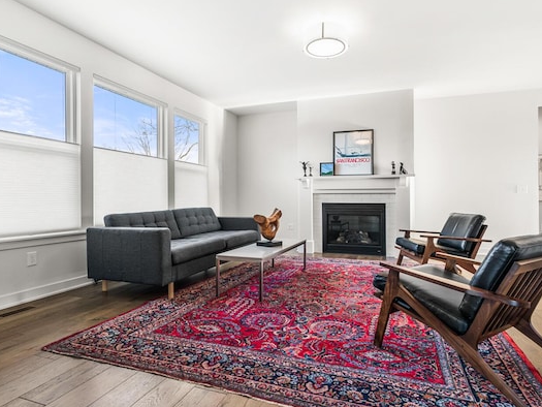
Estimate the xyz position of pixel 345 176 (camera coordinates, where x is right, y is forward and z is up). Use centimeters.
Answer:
(125, 535, 46)

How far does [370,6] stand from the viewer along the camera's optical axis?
9.41 ft

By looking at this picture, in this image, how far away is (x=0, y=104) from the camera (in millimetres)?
2948

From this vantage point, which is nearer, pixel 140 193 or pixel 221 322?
pixel 221 322

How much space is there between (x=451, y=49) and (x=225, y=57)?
2.68 meters

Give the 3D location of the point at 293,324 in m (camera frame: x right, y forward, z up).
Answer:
(0.17, 2.38, -0.89)

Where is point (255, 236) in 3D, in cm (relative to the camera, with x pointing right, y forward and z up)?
(-22, 468, -47)

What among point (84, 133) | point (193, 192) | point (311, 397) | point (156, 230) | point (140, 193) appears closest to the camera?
point (311, 397)

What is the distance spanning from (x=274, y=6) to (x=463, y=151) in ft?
13.5

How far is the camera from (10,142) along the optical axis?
2977 millimetres

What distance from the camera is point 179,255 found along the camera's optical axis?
3112 millimetres

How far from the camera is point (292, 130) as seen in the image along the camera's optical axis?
628 centimetres

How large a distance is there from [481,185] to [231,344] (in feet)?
16.6

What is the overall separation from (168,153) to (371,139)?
3.20 metres

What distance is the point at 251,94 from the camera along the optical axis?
17.8 feet

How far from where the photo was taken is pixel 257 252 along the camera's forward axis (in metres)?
3.18

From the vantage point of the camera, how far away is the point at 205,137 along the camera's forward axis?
583cm

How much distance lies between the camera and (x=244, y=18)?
3099 mm

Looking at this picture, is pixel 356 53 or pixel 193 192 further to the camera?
pixel 193 192

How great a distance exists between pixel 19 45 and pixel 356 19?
314 centimetres

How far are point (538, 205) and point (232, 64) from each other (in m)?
5.40

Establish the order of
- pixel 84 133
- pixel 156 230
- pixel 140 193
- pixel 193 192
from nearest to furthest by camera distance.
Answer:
pixel 156 230 < pixel 84 133 < pixel 140 193 < pixel 193 192
